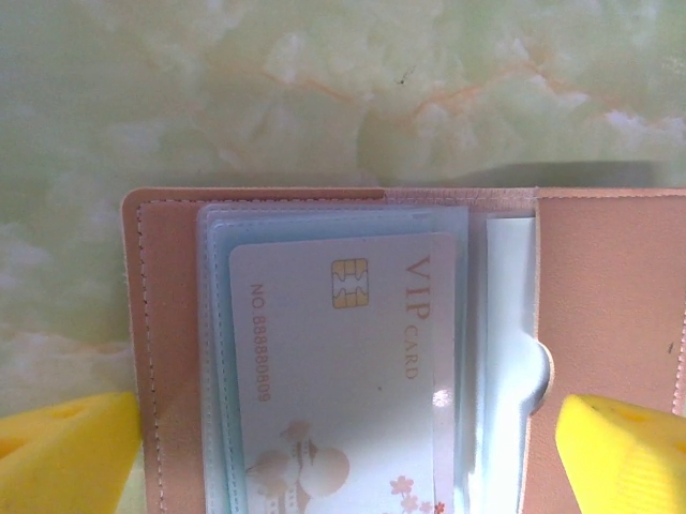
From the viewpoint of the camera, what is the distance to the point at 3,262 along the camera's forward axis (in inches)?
3.38

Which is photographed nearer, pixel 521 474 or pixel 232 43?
pixel 232 43

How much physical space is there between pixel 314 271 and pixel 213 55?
0.175 feet

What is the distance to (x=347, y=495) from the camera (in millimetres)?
103

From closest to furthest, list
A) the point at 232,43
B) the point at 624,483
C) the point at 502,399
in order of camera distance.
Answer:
the point at 624,483
the point at 232,43
the point at 502,399

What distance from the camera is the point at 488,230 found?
108 millimetres

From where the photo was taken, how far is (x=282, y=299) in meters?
0.094

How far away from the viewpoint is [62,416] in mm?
78

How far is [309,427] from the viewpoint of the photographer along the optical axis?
9.7 centimetres

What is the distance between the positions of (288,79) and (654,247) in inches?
4.54

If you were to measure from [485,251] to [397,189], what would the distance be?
28 mm

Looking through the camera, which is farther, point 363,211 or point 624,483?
point 363,211

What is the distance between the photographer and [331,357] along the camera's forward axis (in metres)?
0.097

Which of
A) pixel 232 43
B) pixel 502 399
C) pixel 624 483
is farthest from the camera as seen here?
pixel 502 399

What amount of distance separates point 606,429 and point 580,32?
0.364ft

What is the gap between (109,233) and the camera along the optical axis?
0.091m

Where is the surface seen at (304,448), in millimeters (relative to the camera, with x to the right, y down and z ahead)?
(-9, 45, 98)

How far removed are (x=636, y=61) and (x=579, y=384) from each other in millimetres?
102

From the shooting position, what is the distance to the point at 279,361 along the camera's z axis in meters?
0.095

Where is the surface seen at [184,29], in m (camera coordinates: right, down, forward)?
(-0.035, -0.050, 0.091)

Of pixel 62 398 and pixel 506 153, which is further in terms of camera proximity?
pixel 506 153

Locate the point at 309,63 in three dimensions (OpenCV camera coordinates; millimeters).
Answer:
(-8, -46, 100)
